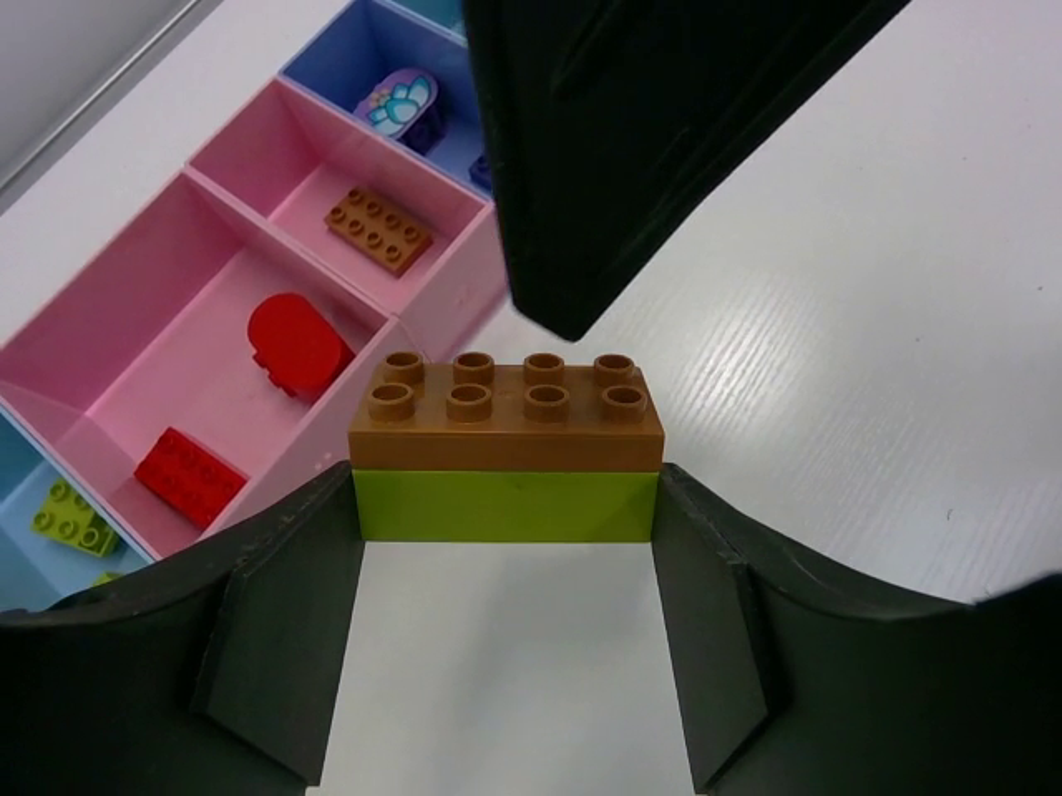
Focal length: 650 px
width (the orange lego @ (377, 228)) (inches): 1.4
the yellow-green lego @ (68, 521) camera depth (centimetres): 33.8
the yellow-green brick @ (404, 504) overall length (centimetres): 6.2
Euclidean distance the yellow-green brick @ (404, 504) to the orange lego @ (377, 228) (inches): 11.6
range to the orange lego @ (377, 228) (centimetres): 39.3
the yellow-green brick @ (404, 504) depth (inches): 5.4
